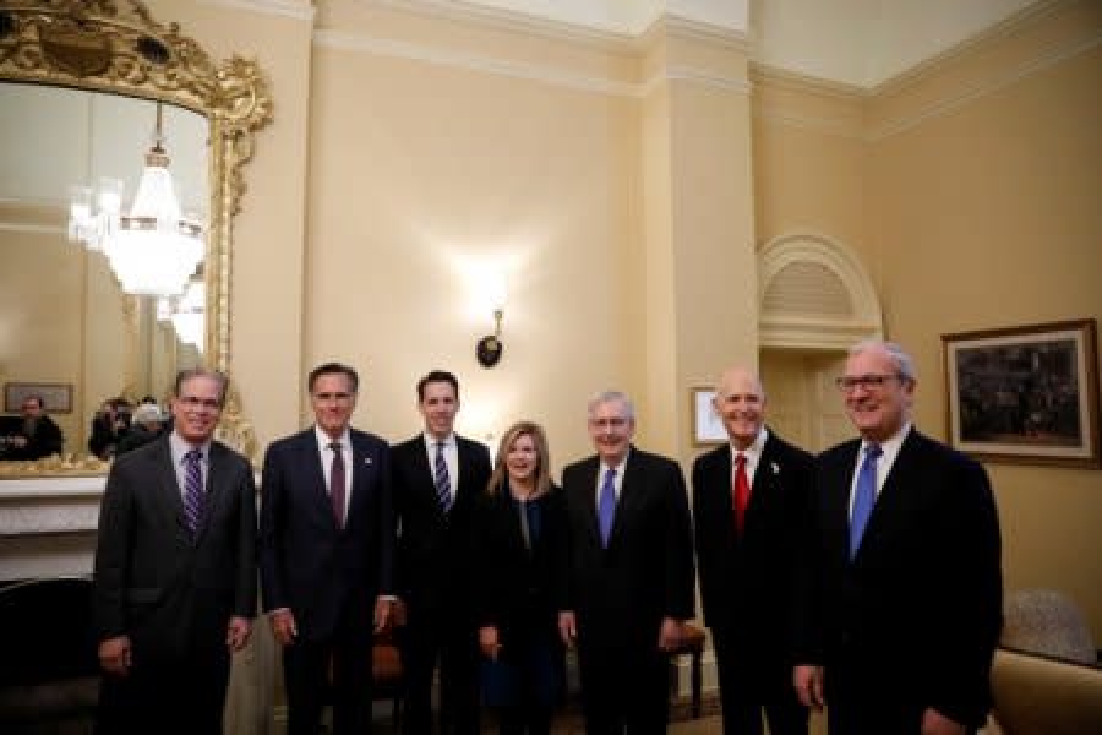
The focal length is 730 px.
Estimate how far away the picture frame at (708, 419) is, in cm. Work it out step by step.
Opposite edges: (703, 386), (711, 445)
Real size ≈ 38.1 cm
Size in pixels = √((711 − 703)² + (445 − 386)²) = 60 px
Depth = focal length × real size / size in pixels = 730 × 38.1 / 60 = 463.6 cm
